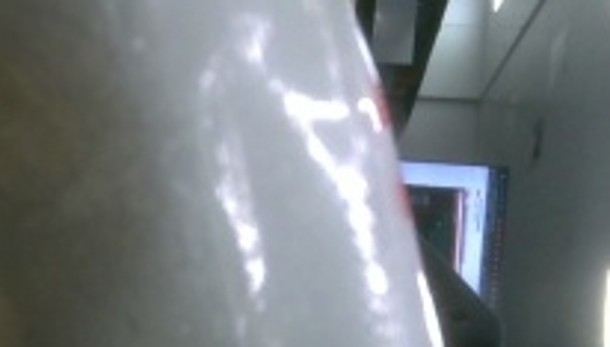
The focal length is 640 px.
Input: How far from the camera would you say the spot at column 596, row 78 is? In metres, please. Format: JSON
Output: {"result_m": 3.05}
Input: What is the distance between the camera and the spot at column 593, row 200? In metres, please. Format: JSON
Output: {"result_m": 3.07}
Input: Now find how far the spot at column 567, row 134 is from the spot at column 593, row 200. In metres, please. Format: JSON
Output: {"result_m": 0.34}
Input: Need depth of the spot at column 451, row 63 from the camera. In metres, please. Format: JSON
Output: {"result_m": 3.23}
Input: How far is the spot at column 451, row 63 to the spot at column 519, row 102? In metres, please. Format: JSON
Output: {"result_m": 0.38}
